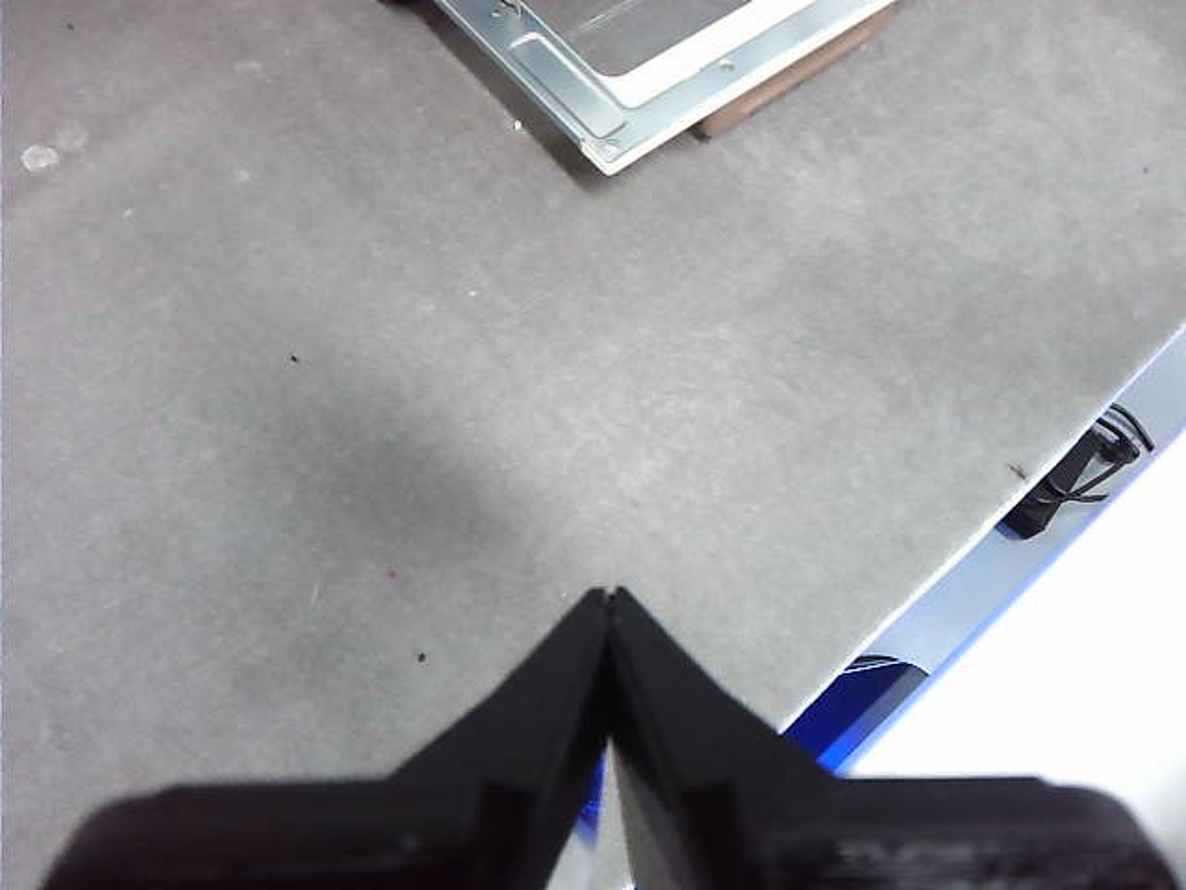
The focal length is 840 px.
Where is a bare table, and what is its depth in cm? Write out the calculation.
Position in the image: (373, 371)
Opposite edges: (12, 445), (1064, 445)
Size in the image = 1064 - 12 = 1052 px
Actual size: about 46.0 cm
Depth = focal length * actual size / size in the image = 840 * 46.0 / 1052 = 36.7 cm
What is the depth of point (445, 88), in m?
0.442
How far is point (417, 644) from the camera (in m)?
0.333
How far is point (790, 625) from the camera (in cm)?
34.7
